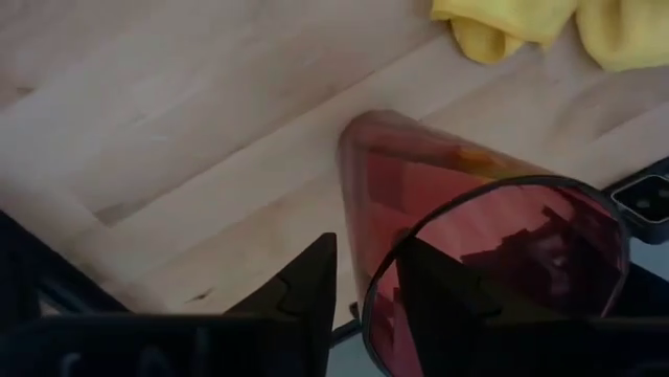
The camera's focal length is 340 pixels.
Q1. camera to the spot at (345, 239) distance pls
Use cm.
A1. 29.3

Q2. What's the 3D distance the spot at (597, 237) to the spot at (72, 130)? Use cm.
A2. 28.6

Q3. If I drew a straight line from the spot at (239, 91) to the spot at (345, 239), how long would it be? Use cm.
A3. 14.6

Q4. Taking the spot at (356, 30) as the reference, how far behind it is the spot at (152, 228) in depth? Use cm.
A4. 4.2

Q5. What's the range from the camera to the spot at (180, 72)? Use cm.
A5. 21.0

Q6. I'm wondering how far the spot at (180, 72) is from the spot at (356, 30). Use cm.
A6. 11.4

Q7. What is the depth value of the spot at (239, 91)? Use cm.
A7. 22.1

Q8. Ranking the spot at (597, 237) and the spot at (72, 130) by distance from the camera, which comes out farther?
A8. spot at (72, 130)

